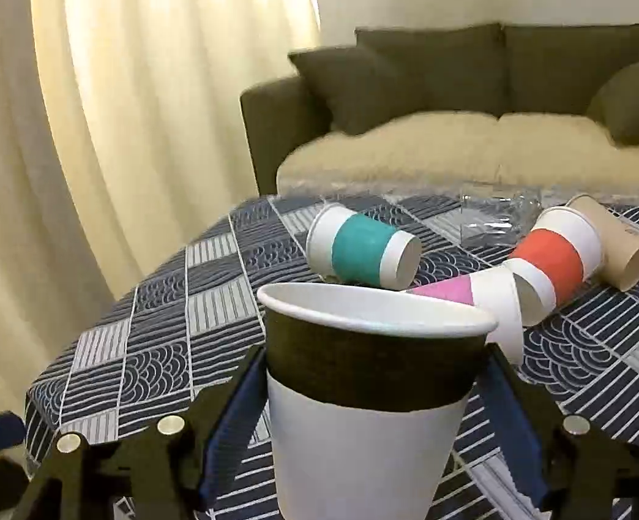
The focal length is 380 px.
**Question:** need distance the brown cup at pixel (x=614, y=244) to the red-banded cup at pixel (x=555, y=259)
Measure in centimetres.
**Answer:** About 7.2 centimetres, straight-line.

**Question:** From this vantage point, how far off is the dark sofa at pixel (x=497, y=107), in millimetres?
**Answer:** I'd say 1102 millimetres.

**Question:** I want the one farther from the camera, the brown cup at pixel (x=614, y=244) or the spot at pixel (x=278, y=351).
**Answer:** The brown cup at pixel (x=614, y=244), I'd say.

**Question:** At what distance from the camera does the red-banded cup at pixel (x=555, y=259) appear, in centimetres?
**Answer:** I'd say 24.7 centimetres.

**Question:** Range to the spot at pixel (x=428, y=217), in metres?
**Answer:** Estimated at 0.468 metres.

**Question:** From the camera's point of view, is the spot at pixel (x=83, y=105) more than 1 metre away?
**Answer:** No.

